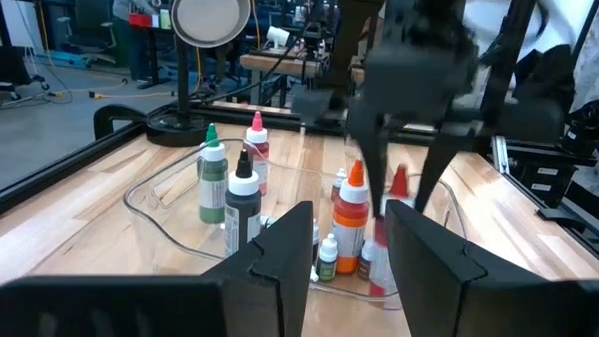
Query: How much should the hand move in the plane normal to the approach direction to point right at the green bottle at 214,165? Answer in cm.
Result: Left 13.3 cm and down 7.5 cm.
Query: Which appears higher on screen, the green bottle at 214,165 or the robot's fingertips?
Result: The green bottle at 214,165.
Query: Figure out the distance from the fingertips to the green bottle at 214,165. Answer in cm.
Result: 28.8 cm.
